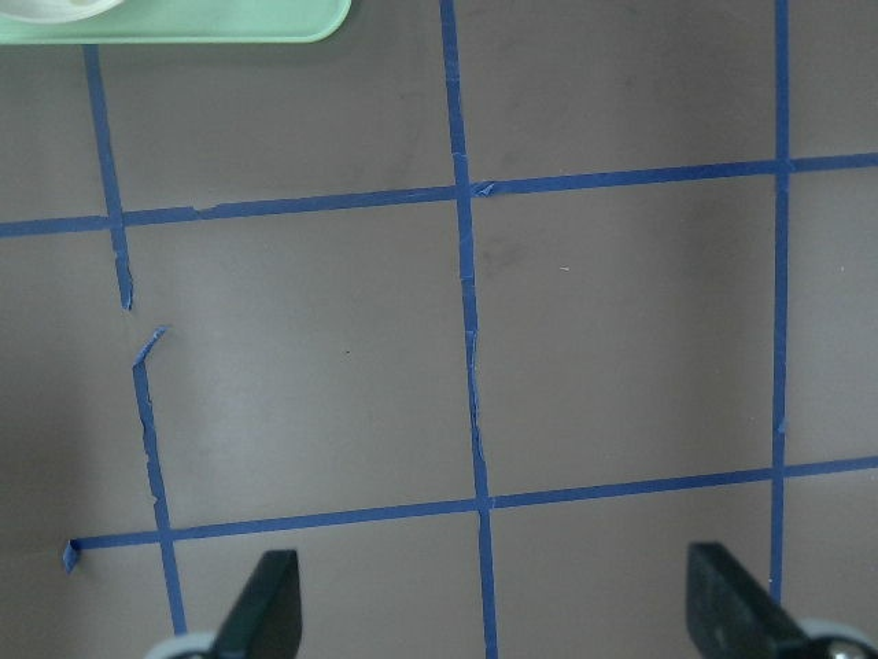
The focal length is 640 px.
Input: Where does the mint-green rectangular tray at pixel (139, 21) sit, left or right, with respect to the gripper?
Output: Left.
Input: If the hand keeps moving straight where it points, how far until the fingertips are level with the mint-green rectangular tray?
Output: Approx. 11.1 in.
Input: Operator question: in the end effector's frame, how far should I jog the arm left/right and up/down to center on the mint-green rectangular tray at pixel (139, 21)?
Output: Left by 8.4 in, up by 9.2 in.
